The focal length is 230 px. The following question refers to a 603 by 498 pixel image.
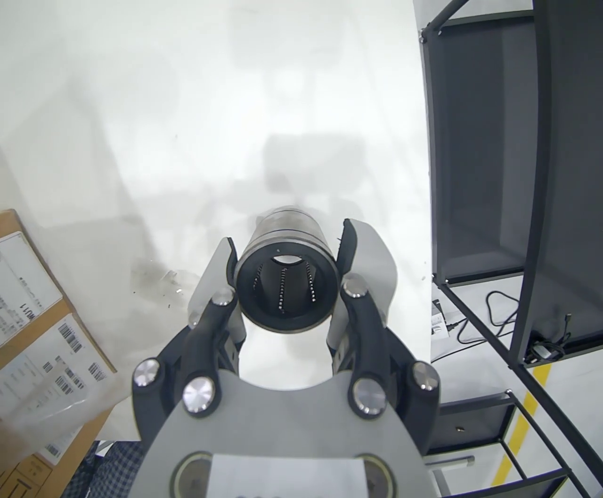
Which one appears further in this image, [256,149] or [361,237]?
[256,149]

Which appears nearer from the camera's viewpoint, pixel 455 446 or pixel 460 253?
pixel 460 253

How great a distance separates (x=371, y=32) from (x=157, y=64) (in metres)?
0.136

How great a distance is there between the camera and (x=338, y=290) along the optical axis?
10.4 centimetres

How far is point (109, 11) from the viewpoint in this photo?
0.126 m

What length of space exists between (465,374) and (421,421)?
1.374 meters

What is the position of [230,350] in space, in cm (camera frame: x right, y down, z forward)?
(-2.5, 4.2, 8.5)

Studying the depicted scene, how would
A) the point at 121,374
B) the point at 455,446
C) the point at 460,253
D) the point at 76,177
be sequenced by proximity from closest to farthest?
the point at 76,177 → the point at 121,374 → the point at 460,253 → the point at 455,446

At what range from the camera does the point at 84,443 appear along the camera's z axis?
0.641 ft

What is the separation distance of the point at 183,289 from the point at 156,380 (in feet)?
0.498

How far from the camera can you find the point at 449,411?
3.408 ft

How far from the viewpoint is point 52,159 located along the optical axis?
0.164 m

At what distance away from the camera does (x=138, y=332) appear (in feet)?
0.751

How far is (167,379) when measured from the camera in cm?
6.8

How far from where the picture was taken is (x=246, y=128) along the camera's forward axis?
150 mm

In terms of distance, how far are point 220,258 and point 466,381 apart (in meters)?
1.445

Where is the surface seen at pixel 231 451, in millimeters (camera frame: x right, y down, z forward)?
(-14, 47, 47)

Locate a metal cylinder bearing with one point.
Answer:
[289, 278]
